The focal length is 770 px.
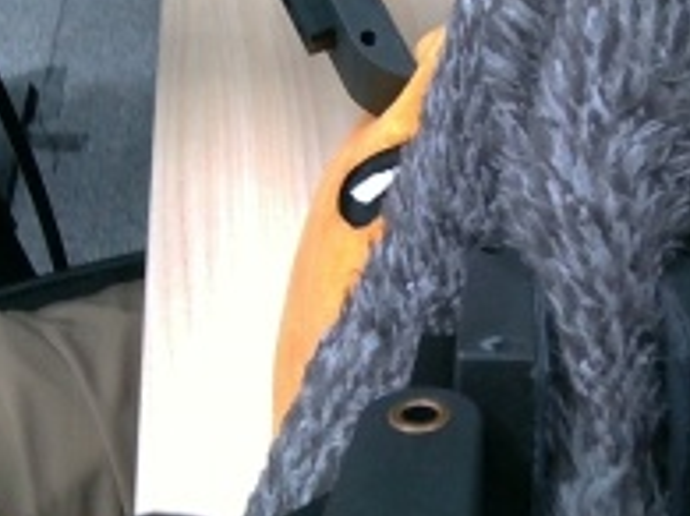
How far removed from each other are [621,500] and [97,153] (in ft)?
4.499

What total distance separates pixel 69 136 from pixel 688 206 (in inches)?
56.12

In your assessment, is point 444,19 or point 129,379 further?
point 129,379

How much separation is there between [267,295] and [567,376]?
0.173 m

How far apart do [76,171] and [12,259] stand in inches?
32.78

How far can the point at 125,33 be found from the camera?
5.104 feet

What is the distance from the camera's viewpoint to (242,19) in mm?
336

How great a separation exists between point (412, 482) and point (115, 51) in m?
1.581

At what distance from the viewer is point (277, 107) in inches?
11.71

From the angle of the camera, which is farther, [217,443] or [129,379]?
[129,379]

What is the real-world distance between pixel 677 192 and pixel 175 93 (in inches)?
10.34

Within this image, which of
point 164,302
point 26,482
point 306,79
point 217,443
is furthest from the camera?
point 26,482

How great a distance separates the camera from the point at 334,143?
0.279m

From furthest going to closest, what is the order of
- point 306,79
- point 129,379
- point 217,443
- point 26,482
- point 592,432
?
1. point 129,379
2. point 26,482
3. point 306,79
4. point 217,443
5. point 592,432

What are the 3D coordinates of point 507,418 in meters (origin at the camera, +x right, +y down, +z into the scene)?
(0.016, 0.016, 0.073)

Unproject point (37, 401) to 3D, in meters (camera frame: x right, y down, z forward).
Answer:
(-0.122, 0.058, 0.347)

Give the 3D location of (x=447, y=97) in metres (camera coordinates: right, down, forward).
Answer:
(0.013, -0.020, 0.093)

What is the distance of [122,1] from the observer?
63.95 inches

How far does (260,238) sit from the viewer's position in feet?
0.857

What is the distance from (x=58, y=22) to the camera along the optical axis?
162.0 centimetres

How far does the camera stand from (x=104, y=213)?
49.98 inches

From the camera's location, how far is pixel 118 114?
4.637ft

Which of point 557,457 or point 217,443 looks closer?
point 557,457
